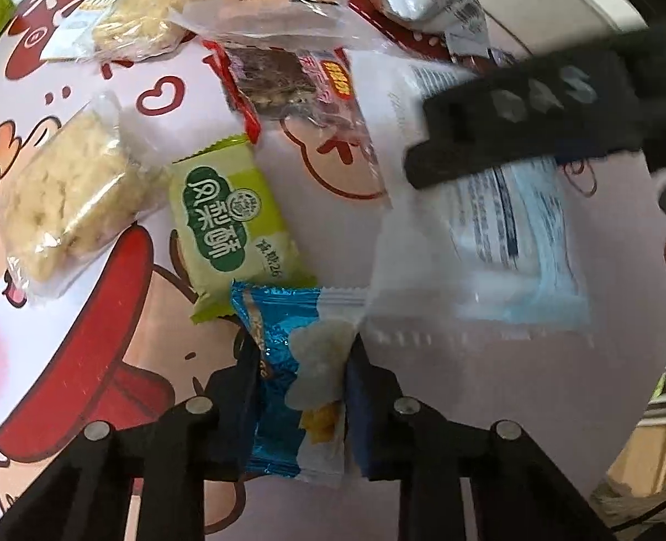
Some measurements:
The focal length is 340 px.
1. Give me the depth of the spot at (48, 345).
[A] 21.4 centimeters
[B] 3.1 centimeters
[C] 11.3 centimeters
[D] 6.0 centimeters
[C] 11.3 centimeters
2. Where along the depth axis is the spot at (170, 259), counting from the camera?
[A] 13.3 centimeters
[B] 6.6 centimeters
[A] 13.3 centimeters
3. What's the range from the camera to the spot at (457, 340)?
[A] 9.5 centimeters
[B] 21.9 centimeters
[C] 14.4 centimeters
[C] 14.4 centimeters
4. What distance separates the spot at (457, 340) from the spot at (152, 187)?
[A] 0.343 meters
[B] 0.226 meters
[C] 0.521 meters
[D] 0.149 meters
[D] 0.149 meters
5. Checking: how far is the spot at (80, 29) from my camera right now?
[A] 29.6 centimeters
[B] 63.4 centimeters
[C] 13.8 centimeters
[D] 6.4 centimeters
[C] 13.8 centimeters
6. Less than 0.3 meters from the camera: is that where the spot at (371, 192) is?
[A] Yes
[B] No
[A] Yes
